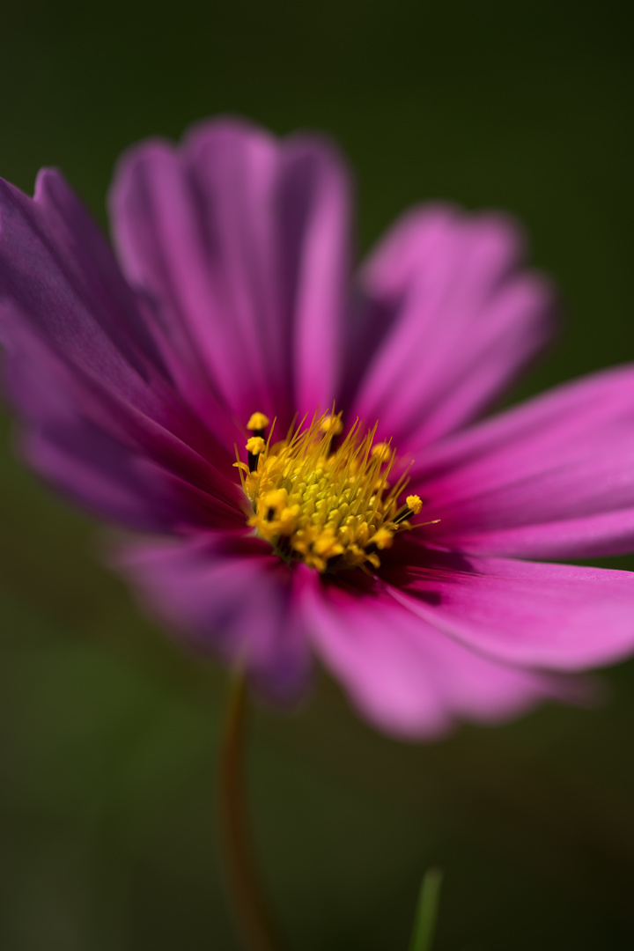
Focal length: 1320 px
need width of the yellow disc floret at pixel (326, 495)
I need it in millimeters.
It measures about 14mm.
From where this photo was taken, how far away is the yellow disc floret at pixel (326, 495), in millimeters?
It's roughly 102mm from the lens.
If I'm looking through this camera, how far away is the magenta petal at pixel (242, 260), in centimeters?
10.9cm or so.
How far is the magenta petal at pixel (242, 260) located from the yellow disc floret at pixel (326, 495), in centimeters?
Just about 2.1cm.
